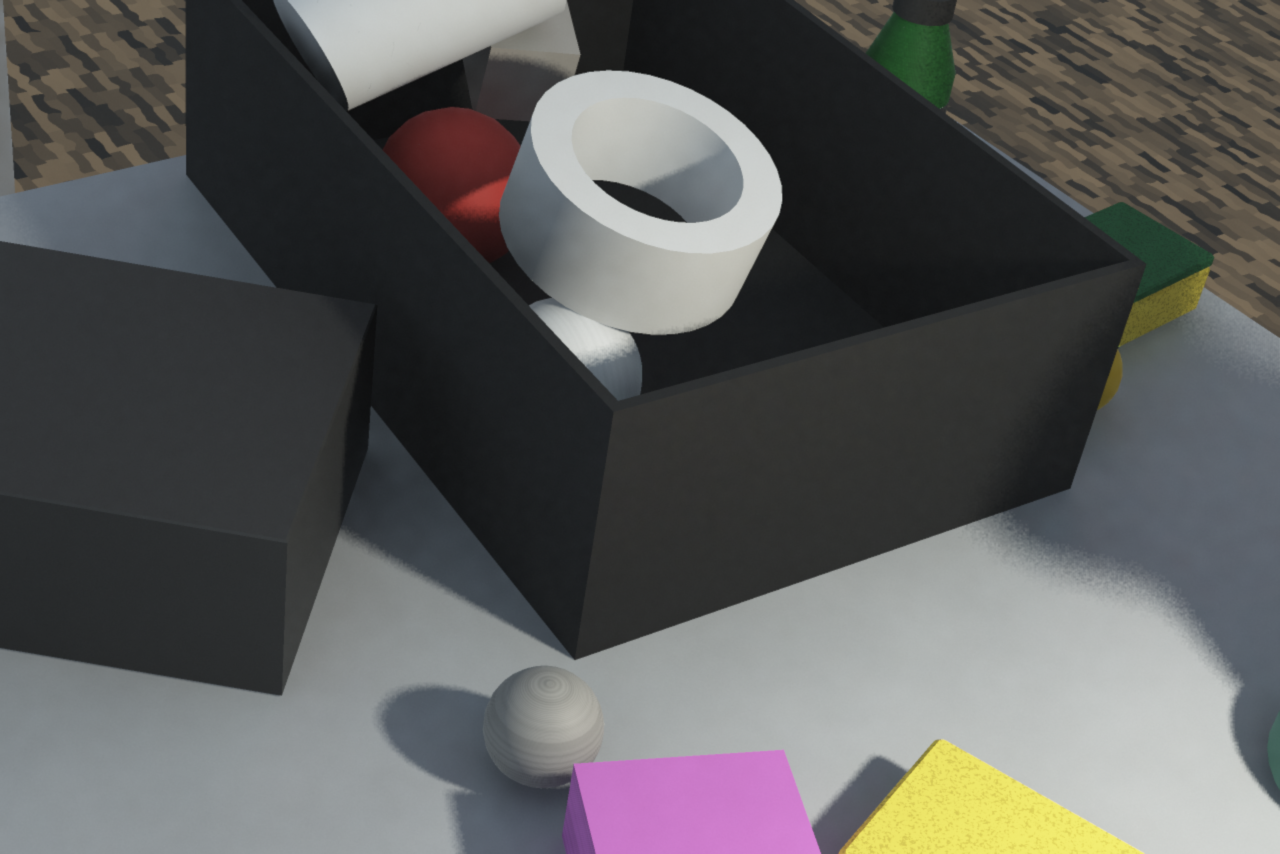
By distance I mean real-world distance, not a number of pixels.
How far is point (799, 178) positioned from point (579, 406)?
32.7 centimetres

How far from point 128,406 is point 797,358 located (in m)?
0.246

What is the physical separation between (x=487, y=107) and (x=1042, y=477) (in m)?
0.313

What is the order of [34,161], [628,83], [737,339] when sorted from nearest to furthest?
[628,83] → [737,339] → [34,161]

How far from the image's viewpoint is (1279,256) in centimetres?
269.6

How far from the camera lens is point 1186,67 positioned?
10.257 feet

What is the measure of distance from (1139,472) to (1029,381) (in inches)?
4.54

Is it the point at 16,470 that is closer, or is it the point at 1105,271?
the point at 16,470

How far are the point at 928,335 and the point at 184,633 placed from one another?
0.299 metres

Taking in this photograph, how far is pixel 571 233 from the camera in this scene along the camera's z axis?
31.90 inches

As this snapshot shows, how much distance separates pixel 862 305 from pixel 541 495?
0.930 ft

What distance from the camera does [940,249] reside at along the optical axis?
92.7 centimetres

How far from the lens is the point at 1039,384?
0.836 m

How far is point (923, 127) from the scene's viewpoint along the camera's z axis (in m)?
0.917

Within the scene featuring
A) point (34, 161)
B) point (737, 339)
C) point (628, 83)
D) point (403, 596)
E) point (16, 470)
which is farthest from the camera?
point (34, 161)

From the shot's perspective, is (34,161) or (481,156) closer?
(481,156)

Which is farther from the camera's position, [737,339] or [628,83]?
[737,339]

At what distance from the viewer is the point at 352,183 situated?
839 mm

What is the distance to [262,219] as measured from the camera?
3.068 ft

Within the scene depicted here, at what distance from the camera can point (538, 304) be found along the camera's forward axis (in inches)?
33.17

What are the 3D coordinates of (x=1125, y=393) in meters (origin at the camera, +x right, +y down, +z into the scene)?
(0.233, -0.016, 0.965)

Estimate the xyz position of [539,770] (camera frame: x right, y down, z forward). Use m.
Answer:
(-0.035, 0.118, 0.694)

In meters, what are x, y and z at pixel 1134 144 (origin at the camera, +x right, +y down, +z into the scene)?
(0.712, -0.407, 2.898)
